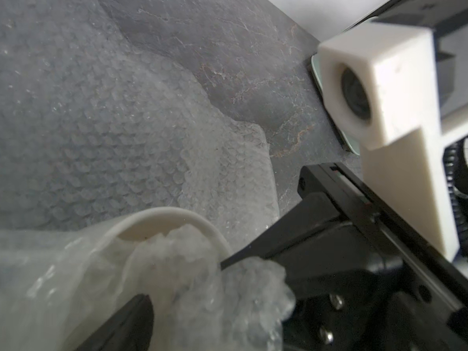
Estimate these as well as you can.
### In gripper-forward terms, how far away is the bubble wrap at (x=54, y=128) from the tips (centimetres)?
9.7

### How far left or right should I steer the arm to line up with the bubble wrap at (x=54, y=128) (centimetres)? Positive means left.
13.9

